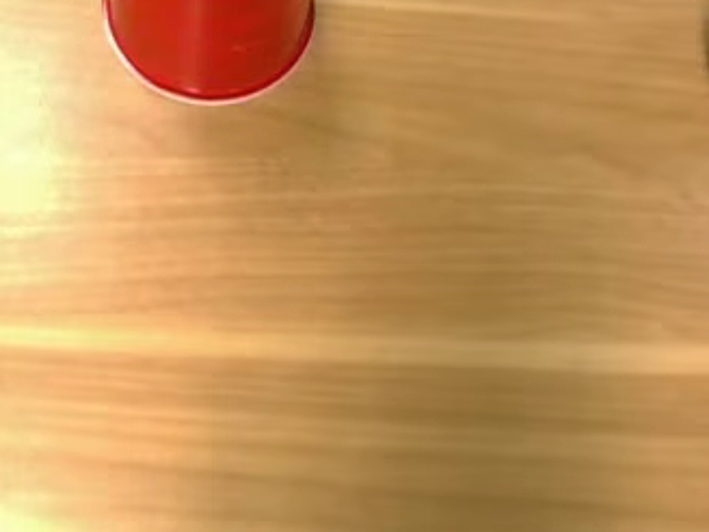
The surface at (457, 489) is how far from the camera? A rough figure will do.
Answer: 34 cm
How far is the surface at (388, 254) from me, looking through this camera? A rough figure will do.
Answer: 37 cm
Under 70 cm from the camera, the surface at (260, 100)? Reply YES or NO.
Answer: YES
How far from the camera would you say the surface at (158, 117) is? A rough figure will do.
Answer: 36 cm
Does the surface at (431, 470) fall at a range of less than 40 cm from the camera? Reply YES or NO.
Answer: YES
